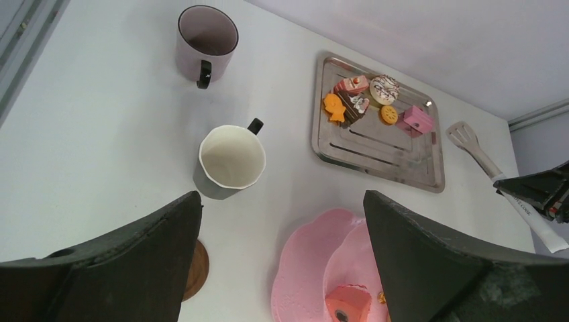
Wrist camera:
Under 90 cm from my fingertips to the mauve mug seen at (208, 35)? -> yes
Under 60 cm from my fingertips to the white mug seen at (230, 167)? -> yes
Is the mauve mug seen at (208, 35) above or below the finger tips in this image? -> above
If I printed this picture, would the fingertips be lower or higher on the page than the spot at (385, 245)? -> higher
